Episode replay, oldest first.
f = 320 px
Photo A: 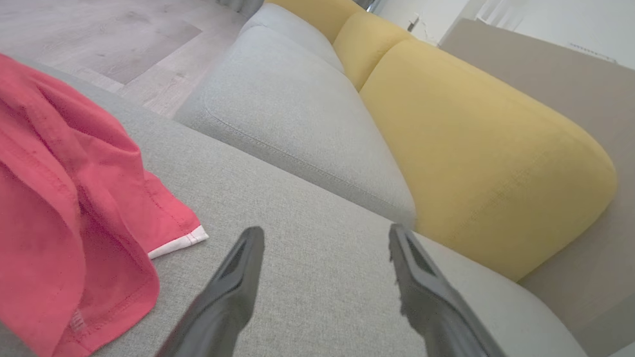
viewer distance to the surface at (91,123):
0.222 m
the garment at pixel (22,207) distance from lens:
0.152 m
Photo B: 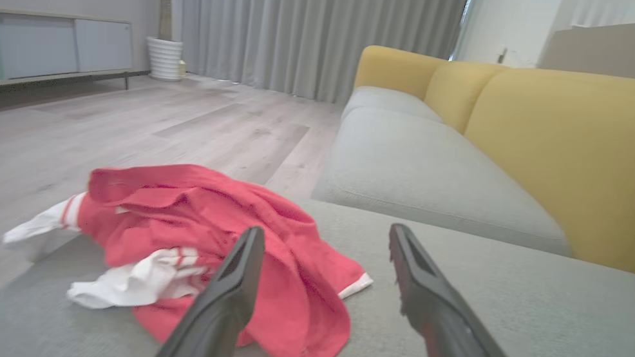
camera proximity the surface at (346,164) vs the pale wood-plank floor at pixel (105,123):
the surface at (346,164)
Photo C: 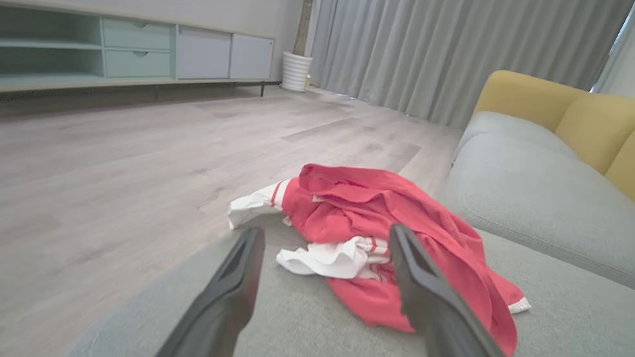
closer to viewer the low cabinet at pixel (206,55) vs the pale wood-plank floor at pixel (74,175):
the pale wood-plank floor
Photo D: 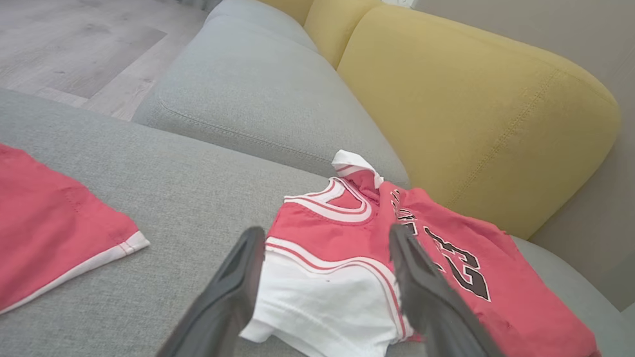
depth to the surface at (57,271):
0.174 m
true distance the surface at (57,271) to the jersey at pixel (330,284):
0.163 m
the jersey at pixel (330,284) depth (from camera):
0.209 m
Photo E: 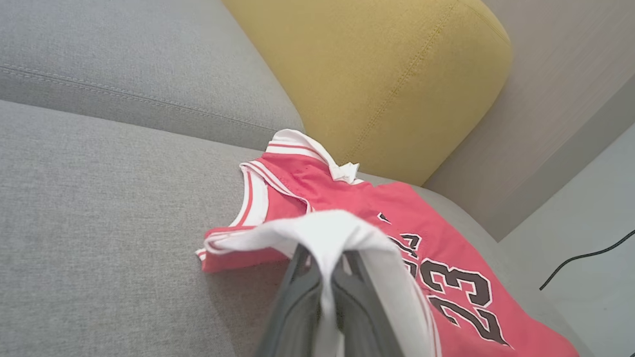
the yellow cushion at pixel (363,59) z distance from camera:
0.606 m
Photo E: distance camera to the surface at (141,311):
0.165 m
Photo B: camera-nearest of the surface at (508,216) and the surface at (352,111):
the surface at (508,216)
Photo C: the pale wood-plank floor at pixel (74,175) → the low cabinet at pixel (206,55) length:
1.392 m
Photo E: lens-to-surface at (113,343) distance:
0.147 m
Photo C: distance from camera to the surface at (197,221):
1.006 m
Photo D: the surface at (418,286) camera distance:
0.076 m
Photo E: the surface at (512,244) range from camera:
0.865 m
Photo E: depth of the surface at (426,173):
0.761 m
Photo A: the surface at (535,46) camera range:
1.168 m
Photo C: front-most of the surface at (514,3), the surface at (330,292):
the surface at (330,292)
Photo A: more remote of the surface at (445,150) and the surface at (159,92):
the surface at (159,92)
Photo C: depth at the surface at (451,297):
0.069 m
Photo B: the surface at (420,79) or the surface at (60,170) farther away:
the surface at (420,79)
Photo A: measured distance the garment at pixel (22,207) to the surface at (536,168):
0.756 m
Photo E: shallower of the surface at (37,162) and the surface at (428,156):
the surface at (37,162)
